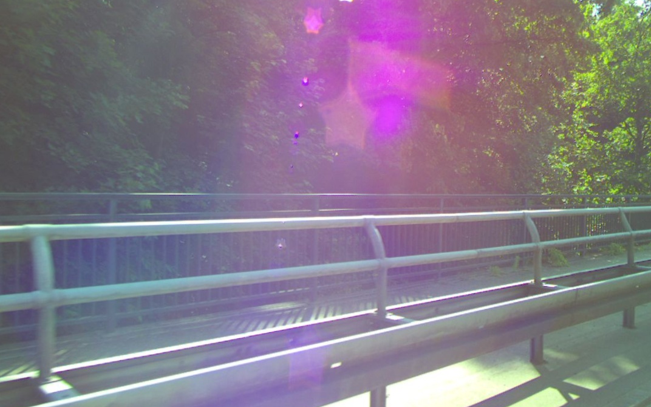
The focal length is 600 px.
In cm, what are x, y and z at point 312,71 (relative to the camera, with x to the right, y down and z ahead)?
(-35, -322, 1524)

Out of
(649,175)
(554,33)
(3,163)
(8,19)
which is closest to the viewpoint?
(8,19)

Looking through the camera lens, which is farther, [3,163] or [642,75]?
[642,75]

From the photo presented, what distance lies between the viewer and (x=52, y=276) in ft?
23.7

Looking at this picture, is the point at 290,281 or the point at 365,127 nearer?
the point at 290,281

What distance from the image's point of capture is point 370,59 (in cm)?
1439

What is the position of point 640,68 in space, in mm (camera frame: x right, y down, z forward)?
(15316, -6337, 30407)

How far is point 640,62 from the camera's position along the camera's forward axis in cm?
3020

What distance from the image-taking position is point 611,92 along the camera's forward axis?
30.2 meters

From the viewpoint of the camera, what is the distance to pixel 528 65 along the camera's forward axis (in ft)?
75.0

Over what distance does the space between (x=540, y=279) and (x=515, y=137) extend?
10.3 metres

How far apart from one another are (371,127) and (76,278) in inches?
358

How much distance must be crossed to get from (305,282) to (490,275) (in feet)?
21.0

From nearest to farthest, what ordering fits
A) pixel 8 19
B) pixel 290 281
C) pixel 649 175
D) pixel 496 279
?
pixel 8 19, pixel 496 279, pixel 290 281, pixel 649 175

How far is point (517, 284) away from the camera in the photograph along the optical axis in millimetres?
8267

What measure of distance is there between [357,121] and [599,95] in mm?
19732

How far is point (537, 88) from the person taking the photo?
21.3m

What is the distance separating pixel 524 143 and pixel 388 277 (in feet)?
19.9

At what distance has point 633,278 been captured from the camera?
5.42 meters

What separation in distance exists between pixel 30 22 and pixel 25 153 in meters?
2.04

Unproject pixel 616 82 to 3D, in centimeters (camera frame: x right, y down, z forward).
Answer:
(1342, -540, 2885)

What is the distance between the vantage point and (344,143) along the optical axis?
48.5 ft

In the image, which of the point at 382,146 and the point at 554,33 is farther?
the point at 554,33
